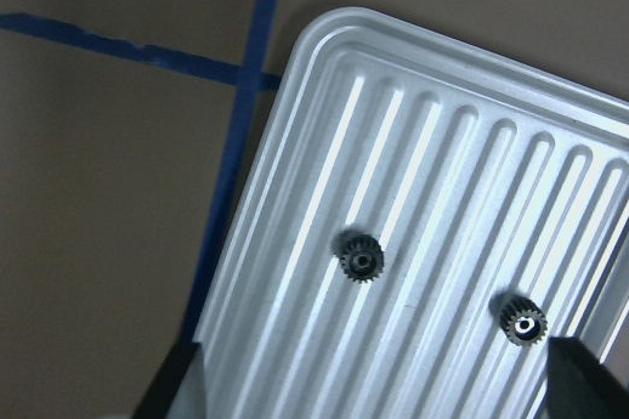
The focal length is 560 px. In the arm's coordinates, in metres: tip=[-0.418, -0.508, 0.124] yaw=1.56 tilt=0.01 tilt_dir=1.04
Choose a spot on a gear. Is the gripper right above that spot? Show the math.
Gear: at (361, 258)
Where the gripper would land: (352, 234)
Error right in the image ~ 0.004 m
Error up in the image ~ -0.012 m
Image right, in the arm's axes = (cos(yaw), sin(yaw)) = (cos(1.56), sin(1.56)) = (0.011, 1.000)
Image up, in the arm's axes = (-sin(yaw), cos(yaw)) = (-1.000, 0.011)
Move = error right * image right + error up * image up = 0.004 * (0.011, 1.000) + (-0.012) * (-1.000, 0.011) = (0.012, 0.004) m
Target = tip + move = (-0.418, -0.508) + (0.012, 0.004) = (-0.406, -0.504) m
Length of the move = sqrt(0.012**2 + 0.004**2) = 0.013 m
Lined up (within 0.02 m)? 0.013 < 0.02, so yes
